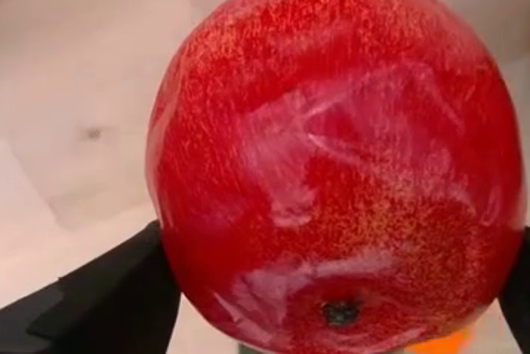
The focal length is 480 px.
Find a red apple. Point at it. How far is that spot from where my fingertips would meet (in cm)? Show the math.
Where the fingertips would meet: pixel (333, 243), depth ≈ 11.0 cm
Red apple: pixel (338, 163), depth ≈ 7.1 cm
Forward = object depth - fingertip depth = 7.1 - 11.0 = -3.9 cm
Right of the fingertips ≈ -0.3 cm
Down from the fingertips ≈ -1.9 cm
Straight-line distance = √(forward² + right² + down²) = √((-3.9)² + (-0.3)² + (-1.9)²) = 4.3 cm
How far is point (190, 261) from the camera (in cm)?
8.2
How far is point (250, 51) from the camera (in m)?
0.078
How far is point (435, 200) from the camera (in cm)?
7.3
